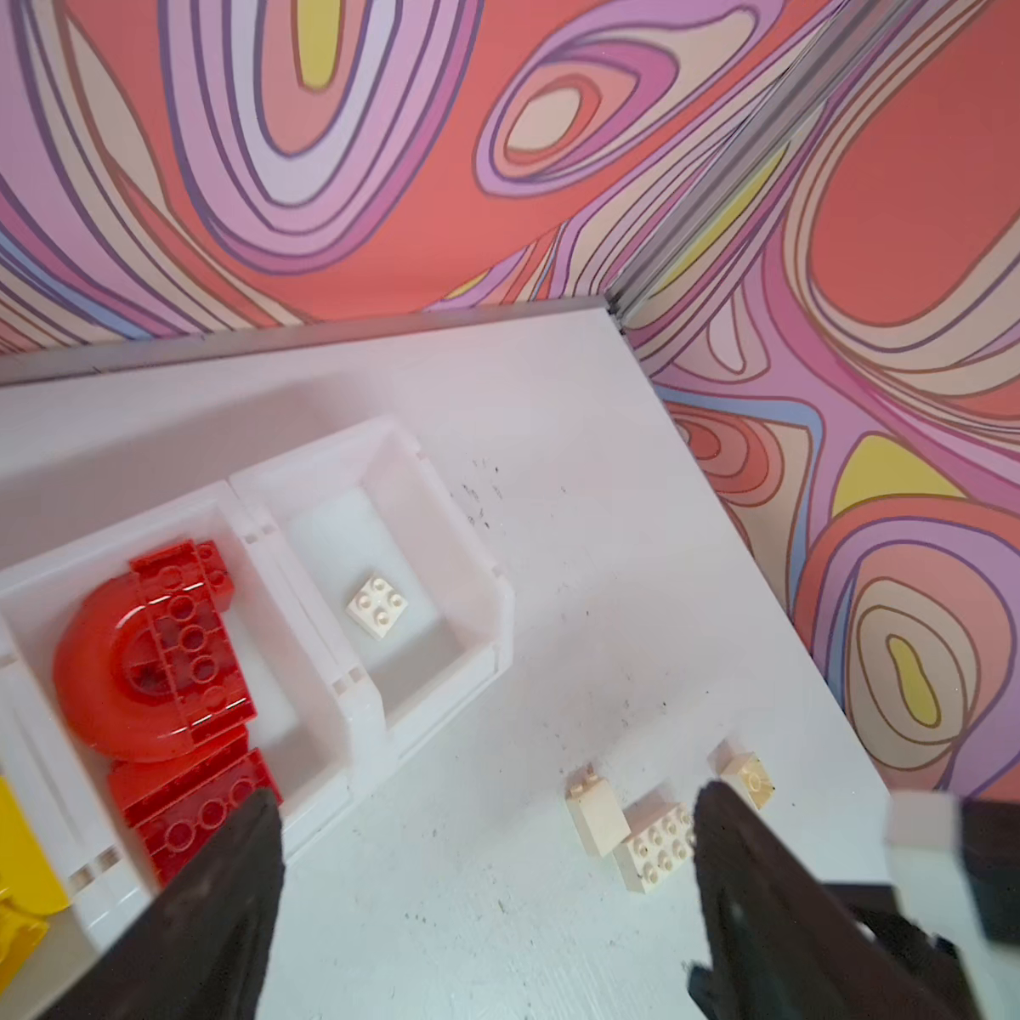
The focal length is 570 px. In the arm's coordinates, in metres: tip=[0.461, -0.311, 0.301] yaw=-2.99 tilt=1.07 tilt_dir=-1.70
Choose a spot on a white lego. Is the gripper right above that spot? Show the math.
White lego: pixel (592, 798)
Spot straight below the gripper: (235, 855)
Gap right in the image ≈ 0.234 m
Gap up in the image ≈ 0.033 m
Image right, in the arm's axes = (cos(yaw), sin(yaw)) = (cos(-2.99), sin(-2.99)) = (-0.989, -0.151)
Image up, in the arm's axes = (-sin(yaw), cos(yaw)) = (0.151, -0.989)
Move = gap right × image right + gap up × image up = 0.234 × (-0.989, -0.151) + 0.033 × (0.151, -0.989) = (-0.226, -0.068) m
New position = tip + move = (0.461, -0.311) + (-0.226, -0.068) = (0.235, -0.379) m
Distance to move = √((-0.226)² + (-0.068)²) = 0.236 m
Lined up (within 0.02 m)? 0.236 ≥ 0.02, so no
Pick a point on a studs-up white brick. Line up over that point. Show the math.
Studs-up white brick: pixel (376, 603)
Spot straight below the gripper: (235, 855)
Gap right in the image ≈ 0.063 m
Gap up in the image ≈ 0.141 m
Image right, in the arm's axes = (cos(yaw), sin(yaw)) = (cos(-2.99), sin(-2.99)) = (-0.989, -0.151)
Image up, in the arm's axes = (-sin(yaw), cos(yaw)) = (0.151, -0.989)
Move = gap right × image right + gap up × image up = 0.063 × (-0.989, -0.151) + 0.141 × (0.151, -0.989) = (-0.041, -0.149) m
New position = tip + move = (0.461, -0.311) + (-0.041, -0.149) = (0.420, -0.460) m
Distance to move = √((-0.041)² + (-0.149)²) = 0.155 m
Lined up to begin with (within 0.02 m)? 0.155 ≥ 0.02, so no
